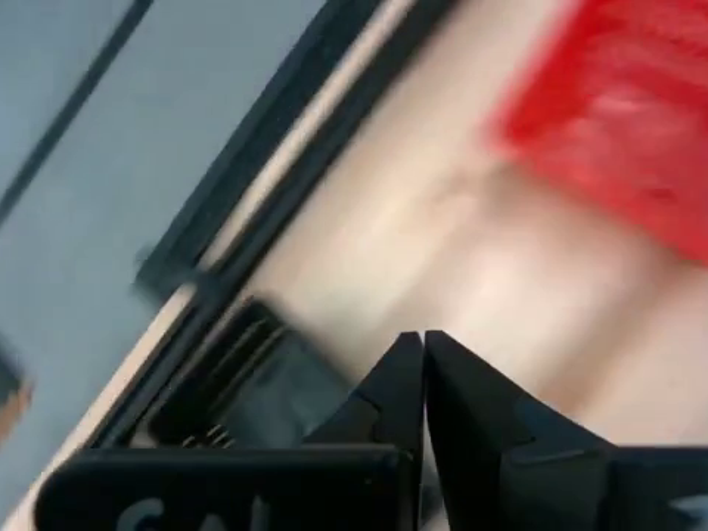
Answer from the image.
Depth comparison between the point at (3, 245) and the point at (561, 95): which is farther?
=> The point at (3, 245)
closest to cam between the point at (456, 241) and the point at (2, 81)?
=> The point at (456, 241)
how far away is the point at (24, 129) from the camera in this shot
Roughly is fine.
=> 1715 millimeters
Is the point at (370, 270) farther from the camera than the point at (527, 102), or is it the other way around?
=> The point at (370, 270)
